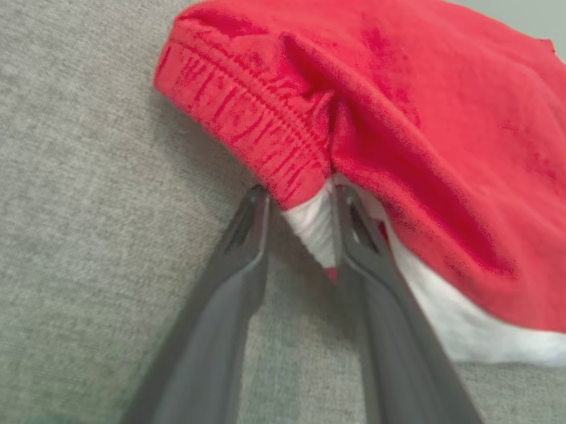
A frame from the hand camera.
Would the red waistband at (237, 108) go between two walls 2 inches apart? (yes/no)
yes
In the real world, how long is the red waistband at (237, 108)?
At its longest, the red waistband at (237, 108) measures roughly 5.6 centimetres.
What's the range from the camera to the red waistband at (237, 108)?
The range from the camera to the red waistband at (237, 108) is 10.1 centimetres.
